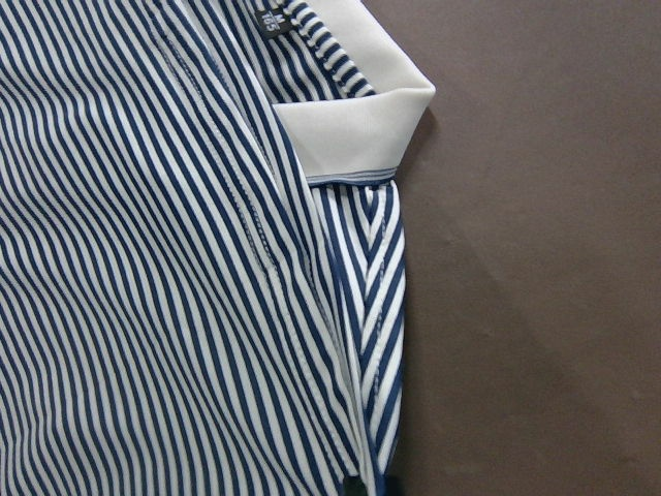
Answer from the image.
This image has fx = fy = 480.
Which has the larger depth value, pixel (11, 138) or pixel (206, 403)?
Pixel (11, 138).
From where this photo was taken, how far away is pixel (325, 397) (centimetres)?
19.1 centimeters.
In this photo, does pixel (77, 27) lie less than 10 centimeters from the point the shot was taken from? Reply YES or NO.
NO.
